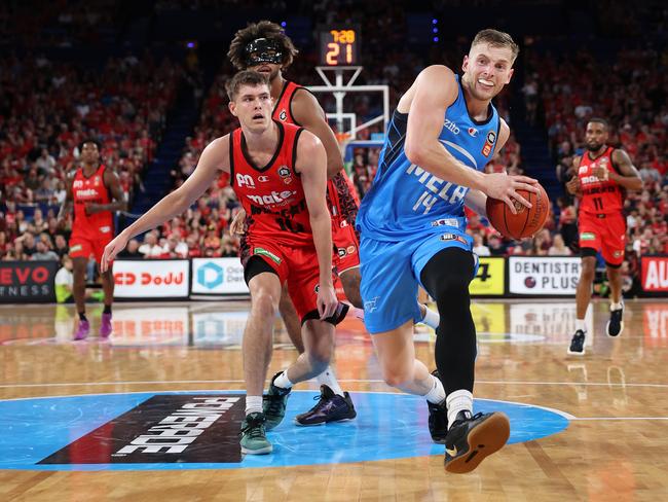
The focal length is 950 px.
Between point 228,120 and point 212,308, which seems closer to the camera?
point 212,308

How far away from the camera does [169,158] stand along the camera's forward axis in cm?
2330

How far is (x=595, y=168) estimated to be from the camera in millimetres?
9031

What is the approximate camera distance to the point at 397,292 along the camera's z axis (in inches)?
163

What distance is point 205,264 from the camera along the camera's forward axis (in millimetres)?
17172

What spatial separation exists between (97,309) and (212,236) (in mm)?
2873

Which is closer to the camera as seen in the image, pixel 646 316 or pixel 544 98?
pixel 646 316

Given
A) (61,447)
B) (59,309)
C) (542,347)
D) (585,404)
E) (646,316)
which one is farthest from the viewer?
(59,309)

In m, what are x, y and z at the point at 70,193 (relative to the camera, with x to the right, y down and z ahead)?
(-3.03, -0.66, 10.99)

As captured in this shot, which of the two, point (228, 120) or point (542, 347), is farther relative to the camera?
point (228, 120)

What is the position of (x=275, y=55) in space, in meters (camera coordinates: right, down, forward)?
(-0.34, -1.14, 5.56)

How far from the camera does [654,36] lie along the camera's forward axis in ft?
84.4

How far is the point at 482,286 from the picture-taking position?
1714 cm

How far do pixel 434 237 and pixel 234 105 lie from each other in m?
1.42

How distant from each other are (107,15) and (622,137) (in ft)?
49.1

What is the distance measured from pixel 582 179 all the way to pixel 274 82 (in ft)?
14.7

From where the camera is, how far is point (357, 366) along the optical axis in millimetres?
7902

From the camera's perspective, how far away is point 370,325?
4266 millimetres

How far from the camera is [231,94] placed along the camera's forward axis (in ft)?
15.9

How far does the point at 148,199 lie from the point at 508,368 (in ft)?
48.5

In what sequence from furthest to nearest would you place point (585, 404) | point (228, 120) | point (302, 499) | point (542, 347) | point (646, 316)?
1. point (228, 120)
2. point (646, 316)
3. point (542, 347)
4. point (585, 404)
5. point (302, 499)

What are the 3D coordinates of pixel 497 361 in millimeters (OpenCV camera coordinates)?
(1397, 942, 8141)

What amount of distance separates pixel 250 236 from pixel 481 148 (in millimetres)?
1487
